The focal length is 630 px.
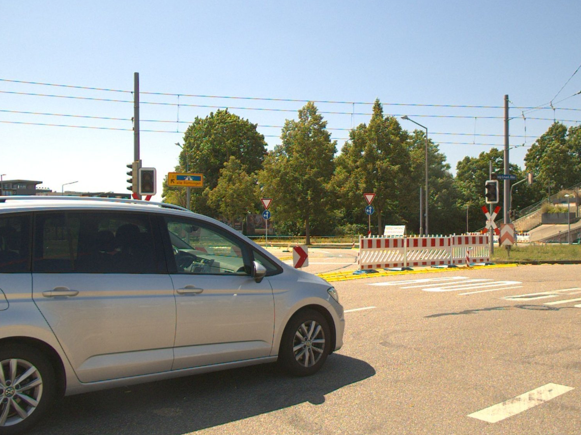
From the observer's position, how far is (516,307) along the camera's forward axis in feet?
36.6

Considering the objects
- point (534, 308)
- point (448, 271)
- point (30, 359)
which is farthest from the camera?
point (448, 271)

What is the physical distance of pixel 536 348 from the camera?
748 cm

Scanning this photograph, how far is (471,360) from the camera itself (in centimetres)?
699

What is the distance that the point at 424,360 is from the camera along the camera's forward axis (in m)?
6.93

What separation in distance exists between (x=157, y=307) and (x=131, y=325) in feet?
0.79

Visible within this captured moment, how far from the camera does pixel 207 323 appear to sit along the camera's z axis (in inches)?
213

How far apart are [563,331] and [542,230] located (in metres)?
64.3

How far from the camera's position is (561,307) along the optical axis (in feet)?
36.9

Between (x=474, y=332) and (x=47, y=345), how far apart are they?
5.83 metres

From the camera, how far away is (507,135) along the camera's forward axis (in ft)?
117

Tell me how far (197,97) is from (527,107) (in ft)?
52.2

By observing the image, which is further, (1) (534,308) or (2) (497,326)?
(1) (534,308)

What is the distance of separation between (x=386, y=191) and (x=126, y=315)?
49.6 meters

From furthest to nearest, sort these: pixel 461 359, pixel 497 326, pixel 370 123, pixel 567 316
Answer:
pixel 370 123
pixel 567 316
pixel 497 326
pixel 461 359

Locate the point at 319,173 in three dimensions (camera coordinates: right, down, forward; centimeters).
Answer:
(281, -410, 6064)

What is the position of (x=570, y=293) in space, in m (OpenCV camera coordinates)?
(6.19, 1.59, 13.68)

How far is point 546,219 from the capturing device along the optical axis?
70.2 meters

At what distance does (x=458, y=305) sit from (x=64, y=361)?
8449mm

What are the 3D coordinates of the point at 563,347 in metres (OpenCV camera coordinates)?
(3.34, 1.52, 7.56)

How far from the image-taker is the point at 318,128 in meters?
62.6

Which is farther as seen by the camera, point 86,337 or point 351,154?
point 351,154

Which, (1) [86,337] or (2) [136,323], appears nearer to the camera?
(1) [86,337]
